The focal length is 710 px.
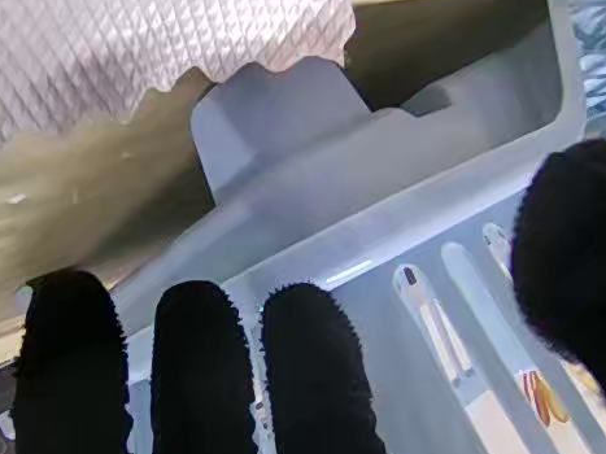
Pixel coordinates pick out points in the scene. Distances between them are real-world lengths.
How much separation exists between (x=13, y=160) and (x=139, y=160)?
6.4 cm

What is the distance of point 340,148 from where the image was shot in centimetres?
20.6

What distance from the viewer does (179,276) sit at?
215 mm

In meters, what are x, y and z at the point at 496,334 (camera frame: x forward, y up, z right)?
(0.203, -0.030, 0.052)

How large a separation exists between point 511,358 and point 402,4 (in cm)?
11.6

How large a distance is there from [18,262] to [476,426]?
0.643ft

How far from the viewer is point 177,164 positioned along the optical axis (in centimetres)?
28.0

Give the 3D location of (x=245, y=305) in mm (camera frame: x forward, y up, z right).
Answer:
(183, -20, -15)

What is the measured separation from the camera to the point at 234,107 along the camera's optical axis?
0.710ft

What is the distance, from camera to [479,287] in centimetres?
20.6

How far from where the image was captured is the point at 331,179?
19.8 centimetres

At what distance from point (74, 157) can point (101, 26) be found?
0.235 feet

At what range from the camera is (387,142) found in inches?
8.46

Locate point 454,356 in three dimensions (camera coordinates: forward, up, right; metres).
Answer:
(0.195, -0.035, 0.040)

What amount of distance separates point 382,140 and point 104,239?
168 millimetres

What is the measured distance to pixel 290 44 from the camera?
0.201 m

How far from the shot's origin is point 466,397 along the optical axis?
0.190 m
